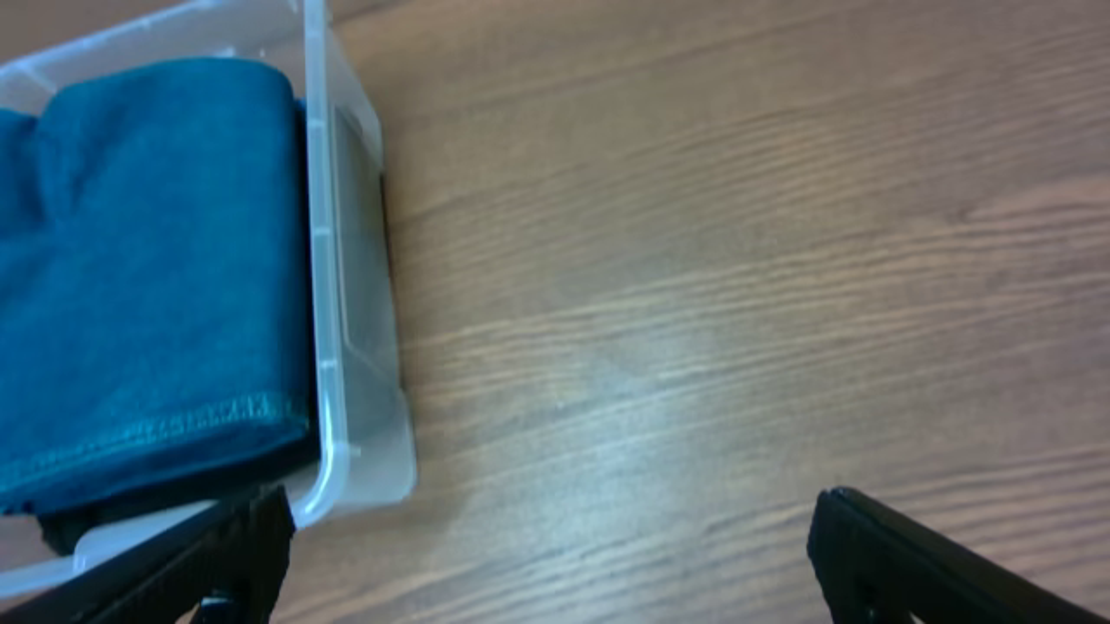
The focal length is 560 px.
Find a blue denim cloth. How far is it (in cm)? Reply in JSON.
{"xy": [156, 309], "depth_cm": 32.6}
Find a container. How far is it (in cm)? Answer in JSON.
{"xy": [271, 32], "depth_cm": 42.9}
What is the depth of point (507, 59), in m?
0.516
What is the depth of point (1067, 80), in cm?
40.4
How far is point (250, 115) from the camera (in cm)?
38.3
